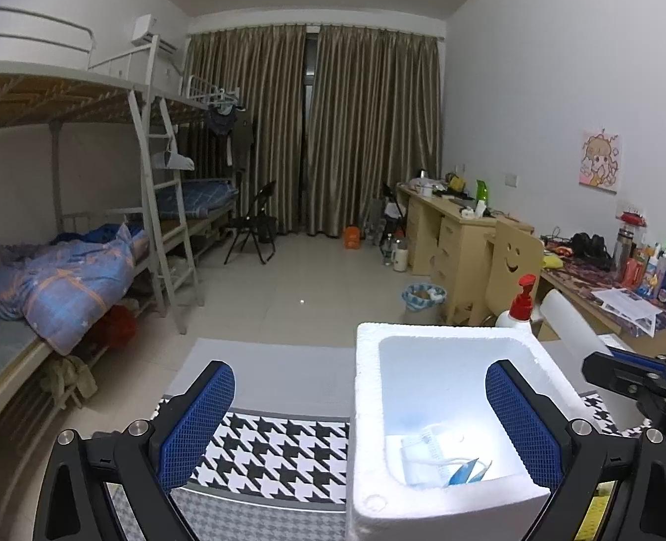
* **farther object (the spot at (447, 196) | the spot at (232, 452)):** The spot at (447, 196).
* **farther item, the spot at (274, 64) vs the spot at (296, 282):** The spot at (274, 64).
* **nearer the camera, the spot at (306, 289) or the spot at (267, 154):** The spot at (306, 289).
